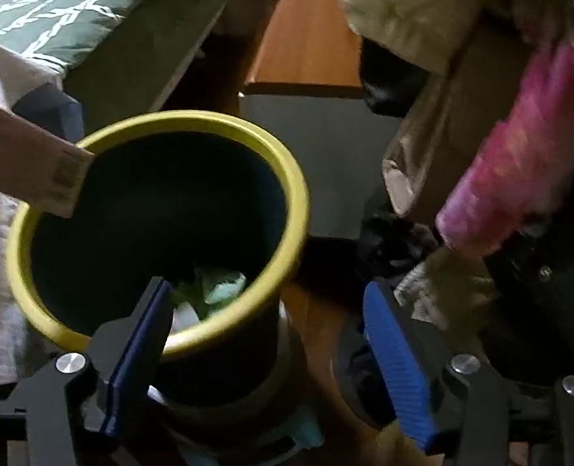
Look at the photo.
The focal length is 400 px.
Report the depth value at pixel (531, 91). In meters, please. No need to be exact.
Somewhere near 0.14 meters.

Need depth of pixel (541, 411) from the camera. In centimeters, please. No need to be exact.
Estimated at 7 centimeters.

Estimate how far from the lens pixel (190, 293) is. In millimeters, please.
Depth: 415 millimeters.

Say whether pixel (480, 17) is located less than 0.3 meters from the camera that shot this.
yes

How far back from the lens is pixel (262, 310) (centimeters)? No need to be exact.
23 centimeters from the camera.

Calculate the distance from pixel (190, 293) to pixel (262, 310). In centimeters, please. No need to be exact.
Just about 21 centimeters.

